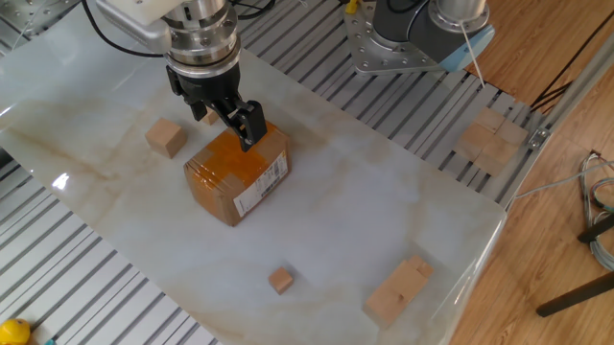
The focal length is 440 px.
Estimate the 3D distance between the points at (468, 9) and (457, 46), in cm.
8.4
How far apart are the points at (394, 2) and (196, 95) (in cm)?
55.8
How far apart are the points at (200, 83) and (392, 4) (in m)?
0.564
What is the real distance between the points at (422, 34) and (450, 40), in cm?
6.8
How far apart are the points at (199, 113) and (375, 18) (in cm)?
53.1
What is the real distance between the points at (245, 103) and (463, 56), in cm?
51.0
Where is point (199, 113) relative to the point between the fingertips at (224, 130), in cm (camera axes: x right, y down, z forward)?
-3.7, -2.5, 0.1
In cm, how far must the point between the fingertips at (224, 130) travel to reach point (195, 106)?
5.3
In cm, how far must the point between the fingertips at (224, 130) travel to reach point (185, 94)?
7.4
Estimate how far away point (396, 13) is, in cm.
92.4
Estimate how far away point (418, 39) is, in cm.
91.3
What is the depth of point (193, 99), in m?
0.590
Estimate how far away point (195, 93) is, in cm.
52.4
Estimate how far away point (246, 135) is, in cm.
58.9
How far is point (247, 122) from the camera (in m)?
0.548
